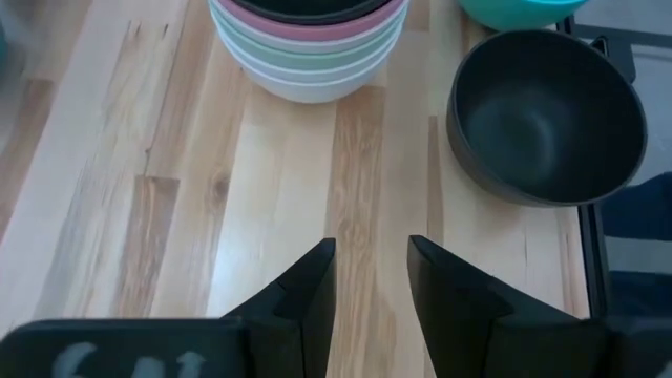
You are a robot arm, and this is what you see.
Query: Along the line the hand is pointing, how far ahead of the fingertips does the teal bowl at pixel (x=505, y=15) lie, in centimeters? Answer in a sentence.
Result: Along where the gripper points, the separation between its tips and the teal bowl at pixel (x=505, y=15) is 24.6 centimeters.
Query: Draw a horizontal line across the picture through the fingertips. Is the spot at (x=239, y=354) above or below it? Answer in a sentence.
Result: In the picture, the spot at (x=239, y=354) is below the fingertips.
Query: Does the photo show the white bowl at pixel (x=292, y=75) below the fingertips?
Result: No.
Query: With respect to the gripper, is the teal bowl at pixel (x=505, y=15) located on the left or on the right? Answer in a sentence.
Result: Relative to my fingers, the teal bowl at pixel (x=505, y=15) is on my right.
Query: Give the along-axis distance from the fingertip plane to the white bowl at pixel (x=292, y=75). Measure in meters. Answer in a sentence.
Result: Along the gripper's pointing direction, the white bowl at pixel (x=292, y=75) lies ahead of the fingertips by 0.159 meters.
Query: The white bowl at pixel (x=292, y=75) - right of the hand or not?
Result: No.
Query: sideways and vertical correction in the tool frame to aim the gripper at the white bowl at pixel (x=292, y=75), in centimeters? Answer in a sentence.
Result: Aligning the claw with the white bowl at pixel (x=292, y=75) in the gripper's frame takes 4.4 centimeters left and 5.1 centimeters up.
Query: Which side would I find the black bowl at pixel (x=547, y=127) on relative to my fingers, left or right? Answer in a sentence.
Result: To line up with the black bowl at pixel (x=547, y=127), the gripper must shift right.
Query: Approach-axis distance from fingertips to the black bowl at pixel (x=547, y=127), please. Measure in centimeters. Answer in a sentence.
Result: Only counting the approach direction, the black bowl at pixel (x=547, y=127) is forward of the fingertip plane by 22.1 centimeters.
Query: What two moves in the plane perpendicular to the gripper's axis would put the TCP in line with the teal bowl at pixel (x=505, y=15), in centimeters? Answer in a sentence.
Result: To center the teal bowl at pixel (x=505, y=15) on the tool axis, the gripper moves 14.0 centimeters right and 10.2 centimeters up.
